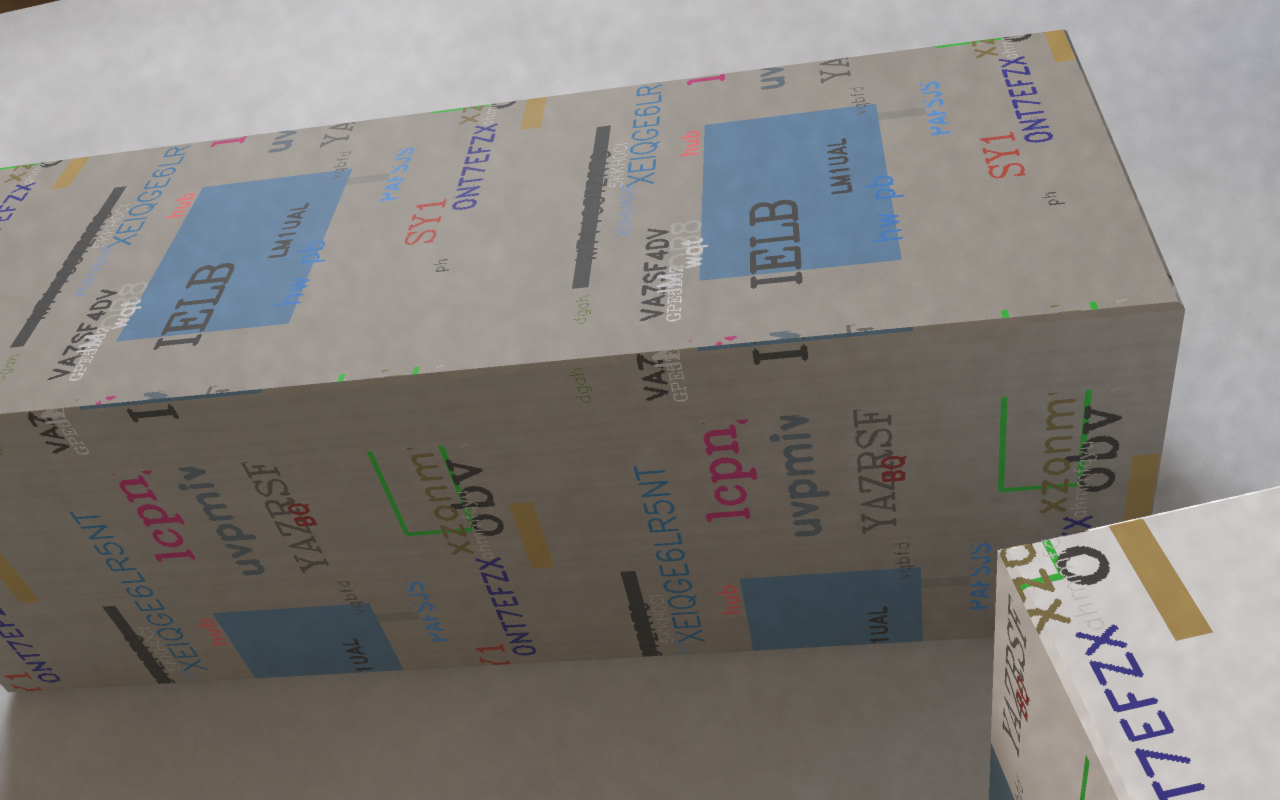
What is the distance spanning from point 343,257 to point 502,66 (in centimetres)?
21.8

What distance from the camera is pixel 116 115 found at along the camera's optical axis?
1.405 ft

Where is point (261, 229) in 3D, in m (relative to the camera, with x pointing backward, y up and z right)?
(-0.216, 0.030, -0.066)

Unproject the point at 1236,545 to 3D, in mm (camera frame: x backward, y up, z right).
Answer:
(-124, -15, 60)

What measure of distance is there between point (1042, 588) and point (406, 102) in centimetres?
31.9

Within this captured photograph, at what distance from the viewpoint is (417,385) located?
0.18 metres

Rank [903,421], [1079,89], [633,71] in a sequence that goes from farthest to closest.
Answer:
[633,71], [1079,89], [903,421]

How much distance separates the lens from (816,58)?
1.222 ft

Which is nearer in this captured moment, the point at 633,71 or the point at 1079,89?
the point at 1079,89

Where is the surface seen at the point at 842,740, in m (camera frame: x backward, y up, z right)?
(-0.204, -0.056, 0.034)

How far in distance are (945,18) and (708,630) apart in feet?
0.79

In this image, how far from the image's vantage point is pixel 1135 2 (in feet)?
1.19

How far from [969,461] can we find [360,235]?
106mm

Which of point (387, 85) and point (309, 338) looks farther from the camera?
point (387, 85)

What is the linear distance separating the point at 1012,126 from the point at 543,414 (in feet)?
0.29

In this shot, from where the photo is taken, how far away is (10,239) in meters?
0.23

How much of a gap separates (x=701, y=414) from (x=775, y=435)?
0.01 meters

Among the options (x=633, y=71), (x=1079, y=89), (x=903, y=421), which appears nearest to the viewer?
(x=903, y=421)

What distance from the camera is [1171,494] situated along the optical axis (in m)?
0.23

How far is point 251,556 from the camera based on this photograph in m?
0.21

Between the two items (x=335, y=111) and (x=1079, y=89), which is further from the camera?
(x=335, y=111)

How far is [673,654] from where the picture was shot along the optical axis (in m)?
0.22

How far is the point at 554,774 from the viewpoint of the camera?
208 millimetres
